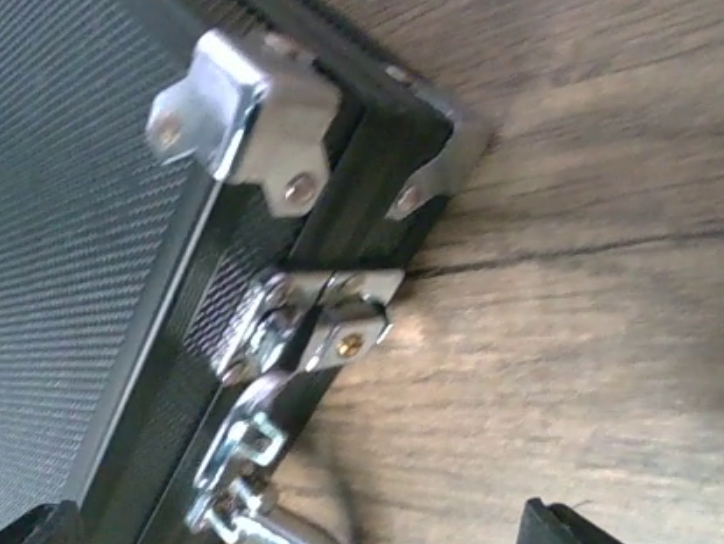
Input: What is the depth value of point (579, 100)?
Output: 12.9 cm
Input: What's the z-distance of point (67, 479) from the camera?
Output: 13.8 cm
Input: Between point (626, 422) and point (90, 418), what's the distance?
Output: 10.1 cm
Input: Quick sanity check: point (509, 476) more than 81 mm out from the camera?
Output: Yes
